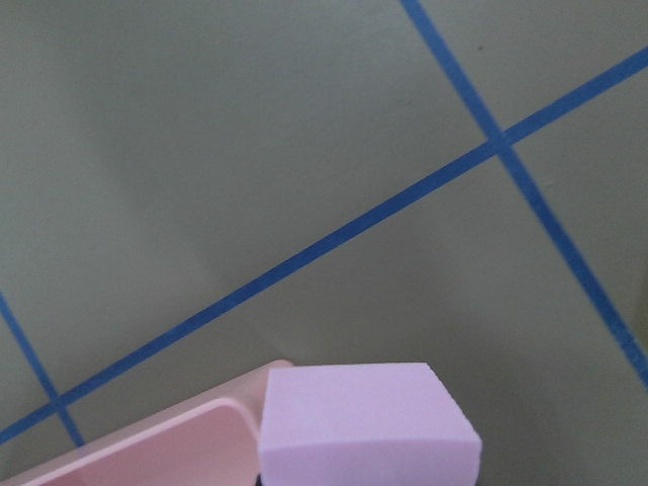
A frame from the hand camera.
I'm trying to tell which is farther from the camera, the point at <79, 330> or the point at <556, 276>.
the point at <79, 330>
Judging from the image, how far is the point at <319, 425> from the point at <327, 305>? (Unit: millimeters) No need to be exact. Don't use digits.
one hundred sixty-seven millimetres
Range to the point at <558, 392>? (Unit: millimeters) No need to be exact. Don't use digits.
two hundred ninety-four millimetres
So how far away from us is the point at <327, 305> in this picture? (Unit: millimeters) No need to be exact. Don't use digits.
three hundred twenty-four millimetres
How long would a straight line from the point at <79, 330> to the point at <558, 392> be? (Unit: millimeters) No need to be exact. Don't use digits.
three hundred fifty-three millimetres
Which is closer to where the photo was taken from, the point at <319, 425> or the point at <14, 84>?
the point at <319, 425>
